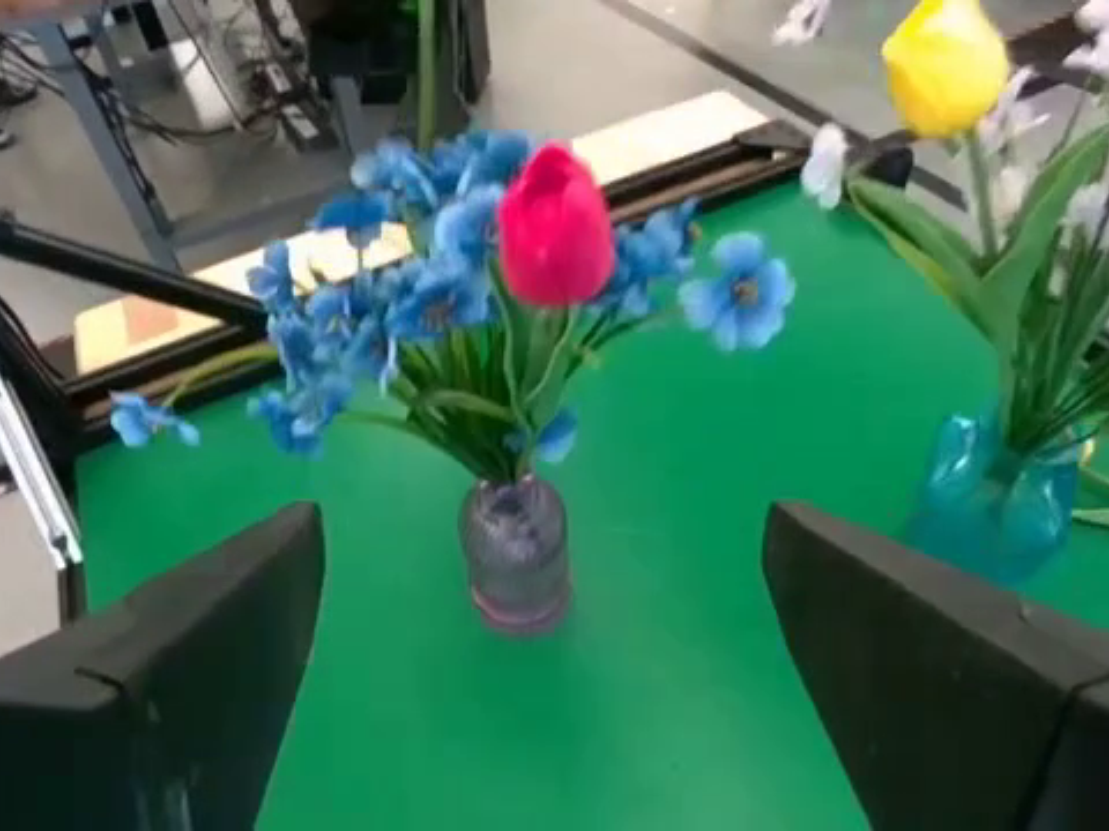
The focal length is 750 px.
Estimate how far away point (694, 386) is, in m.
0.58
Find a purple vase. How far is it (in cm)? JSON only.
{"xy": [516, 555], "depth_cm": 41.3}
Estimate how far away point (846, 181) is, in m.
0.34
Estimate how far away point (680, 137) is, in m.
0.81
